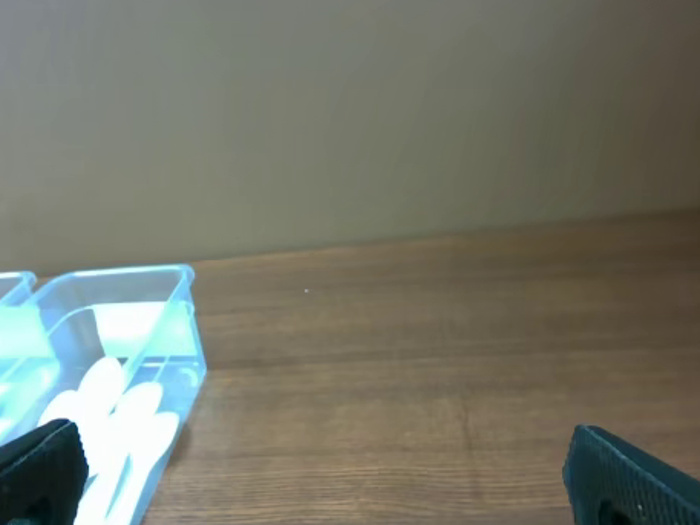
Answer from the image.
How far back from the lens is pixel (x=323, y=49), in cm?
I'd estimate 53 cm.

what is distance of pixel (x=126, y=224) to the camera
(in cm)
It's 63 cm away.

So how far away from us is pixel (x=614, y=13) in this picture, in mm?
528 mm.

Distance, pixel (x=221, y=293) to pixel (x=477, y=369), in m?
About 0.30 m.

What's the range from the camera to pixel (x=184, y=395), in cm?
Roughly 40 cm from the viewpoint.

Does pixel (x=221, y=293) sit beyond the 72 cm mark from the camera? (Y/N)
N

